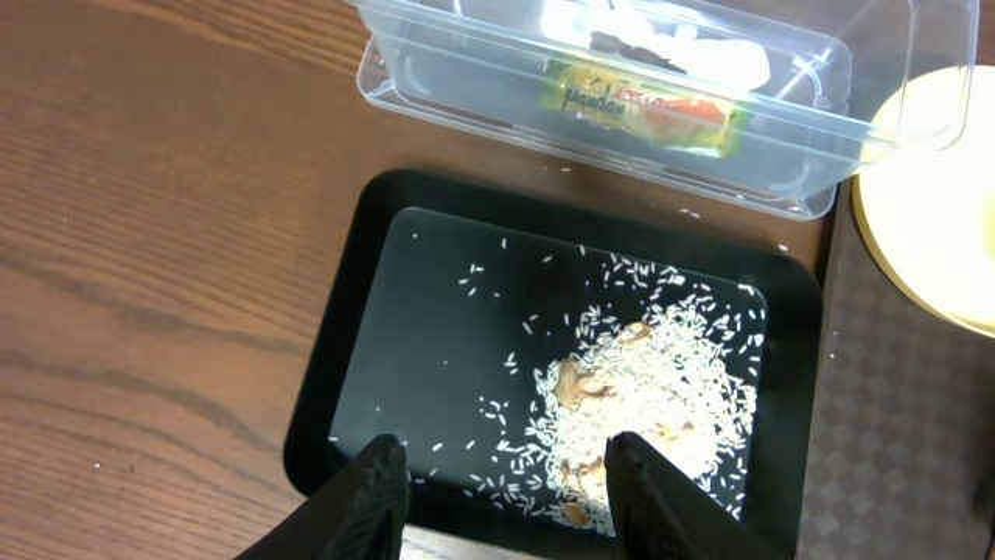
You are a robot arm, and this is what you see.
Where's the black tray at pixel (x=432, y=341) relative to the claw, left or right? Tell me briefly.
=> Confirmed: left.
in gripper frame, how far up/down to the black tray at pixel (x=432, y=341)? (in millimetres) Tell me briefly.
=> Move the gripper 98 mm down.
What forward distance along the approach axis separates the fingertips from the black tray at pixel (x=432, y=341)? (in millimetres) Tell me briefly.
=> The black tray at pixel (x=432, y=341) is 193 mm ahead.
